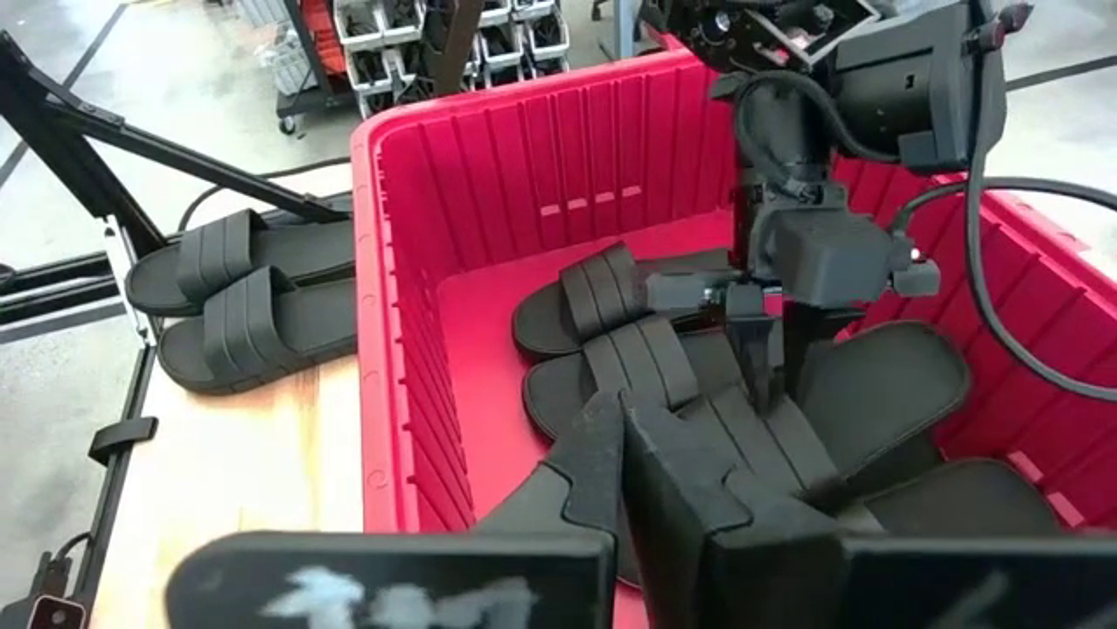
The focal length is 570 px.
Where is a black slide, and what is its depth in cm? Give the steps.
Location: (273, 329)
Endpoints: (242, 279), (277, 378)
Apparent span = √((277 - 242)² + (378 - 279)²) = 105 px
True span ≈ 11.0 cm
Distance from the camera = focal length · true span / apparent span = 570 · 11.0 / 105 = 59.7 cm
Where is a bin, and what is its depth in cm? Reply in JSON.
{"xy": [517, 173], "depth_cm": 58.1}
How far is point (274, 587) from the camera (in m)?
0.04
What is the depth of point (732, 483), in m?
0.07
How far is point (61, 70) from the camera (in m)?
3.19
